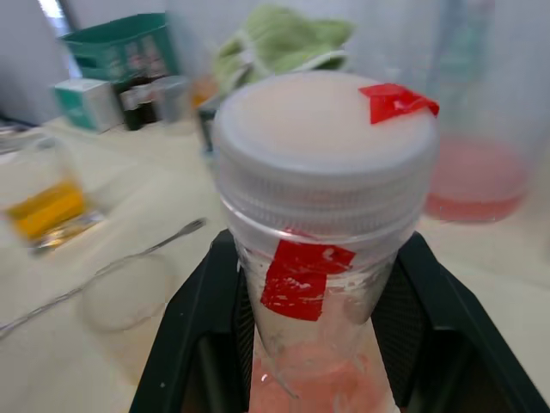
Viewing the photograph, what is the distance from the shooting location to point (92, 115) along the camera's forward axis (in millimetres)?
621

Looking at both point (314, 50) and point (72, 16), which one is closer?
point (314, 50)

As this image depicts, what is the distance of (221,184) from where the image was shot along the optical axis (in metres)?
0.06

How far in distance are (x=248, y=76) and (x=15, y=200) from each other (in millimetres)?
295

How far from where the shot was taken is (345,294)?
0.06m

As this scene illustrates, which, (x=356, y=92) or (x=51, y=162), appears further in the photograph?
(x=51, y=162)

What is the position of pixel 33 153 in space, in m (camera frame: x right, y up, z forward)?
(-0.260, 0.051, 0.359)

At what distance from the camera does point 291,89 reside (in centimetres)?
6.8

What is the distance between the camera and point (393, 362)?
6.9 centimetres

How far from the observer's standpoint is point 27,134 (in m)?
0.36

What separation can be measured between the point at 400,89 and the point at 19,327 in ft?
1.32

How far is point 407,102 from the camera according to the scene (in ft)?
0.20

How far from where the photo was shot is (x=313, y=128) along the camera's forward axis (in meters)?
0.06

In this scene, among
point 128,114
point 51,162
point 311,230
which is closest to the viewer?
point 311,230

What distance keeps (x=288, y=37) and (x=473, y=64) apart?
0.697ft

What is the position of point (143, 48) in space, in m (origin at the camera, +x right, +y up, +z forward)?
(-0.246, 0.283, 0.627)

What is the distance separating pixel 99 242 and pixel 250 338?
40.3 cm

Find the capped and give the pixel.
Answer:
(326,138)
